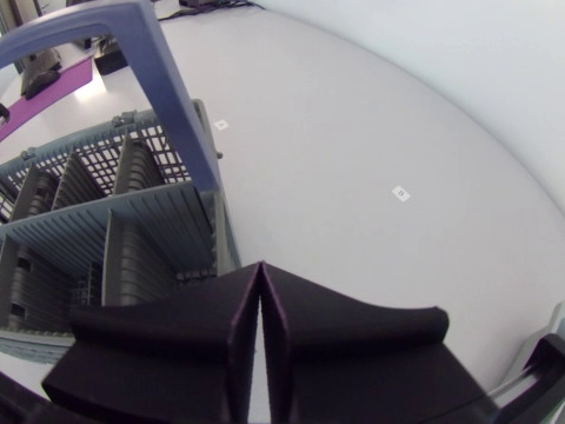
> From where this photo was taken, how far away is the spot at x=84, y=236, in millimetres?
~149 mm
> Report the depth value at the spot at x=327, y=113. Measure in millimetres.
~342 mm
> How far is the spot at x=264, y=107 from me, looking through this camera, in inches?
~13.7 in
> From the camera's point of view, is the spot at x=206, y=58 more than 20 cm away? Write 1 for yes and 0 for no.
1
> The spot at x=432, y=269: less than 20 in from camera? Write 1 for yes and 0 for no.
1
